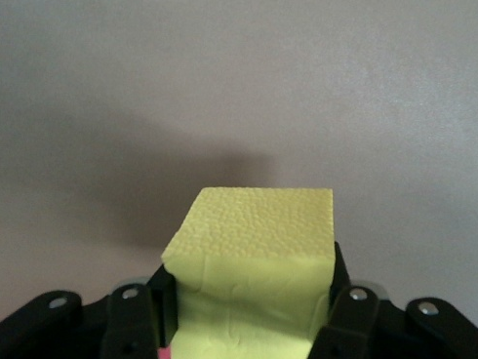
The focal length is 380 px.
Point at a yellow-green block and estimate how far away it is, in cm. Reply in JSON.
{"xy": [250, 257], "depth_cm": 11.9}
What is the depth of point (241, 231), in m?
0.134
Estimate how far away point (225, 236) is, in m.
0.131
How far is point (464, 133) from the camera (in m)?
0.242
